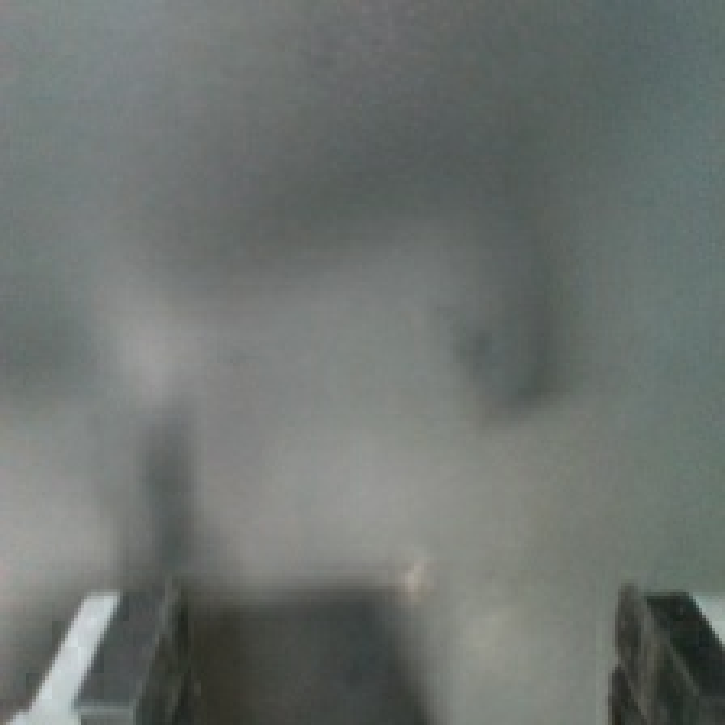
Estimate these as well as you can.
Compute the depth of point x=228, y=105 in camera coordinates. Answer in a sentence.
I'd say 80mm.

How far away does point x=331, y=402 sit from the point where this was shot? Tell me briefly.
93mm.

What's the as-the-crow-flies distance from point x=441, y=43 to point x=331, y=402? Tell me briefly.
Somewhere around 40mm.

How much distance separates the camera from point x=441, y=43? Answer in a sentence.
I'd estimate 85mm.

